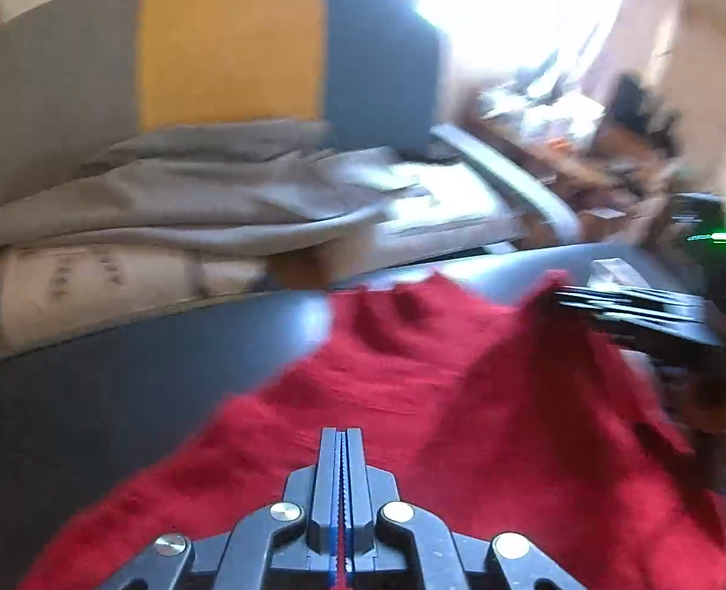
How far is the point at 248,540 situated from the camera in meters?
0.057

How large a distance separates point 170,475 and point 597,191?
167.0cm

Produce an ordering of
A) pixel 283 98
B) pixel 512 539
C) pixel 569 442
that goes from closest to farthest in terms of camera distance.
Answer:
pixel 512 539, pixel 569 442, pixel 283 98

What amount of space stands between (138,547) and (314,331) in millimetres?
219

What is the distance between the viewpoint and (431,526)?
6.4cm

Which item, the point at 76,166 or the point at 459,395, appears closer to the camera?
the point at 459,395

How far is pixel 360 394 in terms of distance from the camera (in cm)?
25.1

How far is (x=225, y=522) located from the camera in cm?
16.6

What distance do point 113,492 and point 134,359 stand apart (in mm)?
111

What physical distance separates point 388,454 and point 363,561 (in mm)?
171

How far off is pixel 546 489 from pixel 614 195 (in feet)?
5.531

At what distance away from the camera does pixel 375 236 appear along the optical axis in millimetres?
654

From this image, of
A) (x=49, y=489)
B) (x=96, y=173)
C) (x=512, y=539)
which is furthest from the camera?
(x=96, y=173)

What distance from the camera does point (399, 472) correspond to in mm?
212

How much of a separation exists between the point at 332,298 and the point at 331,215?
29.1cm

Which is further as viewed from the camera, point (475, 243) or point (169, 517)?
point (475, 243)

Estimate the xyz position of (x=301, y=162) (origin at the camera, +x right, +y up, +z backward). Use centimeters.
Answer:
(-11.6, 26.3, -68.7)

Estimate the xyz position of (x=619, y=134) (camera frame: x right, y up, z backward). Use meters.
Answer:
(1.474, 0.970, -1.596)

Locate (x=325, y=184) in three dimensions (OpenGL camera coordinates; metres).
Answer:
(-0.067, 0.202, -0.649)

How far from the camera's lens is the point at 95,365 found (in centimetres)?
23.5

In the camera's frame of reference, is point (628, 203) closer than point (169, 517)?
No

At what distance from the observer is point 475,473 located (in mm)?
218

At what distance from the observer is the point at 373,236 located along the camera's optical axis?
0.653 m
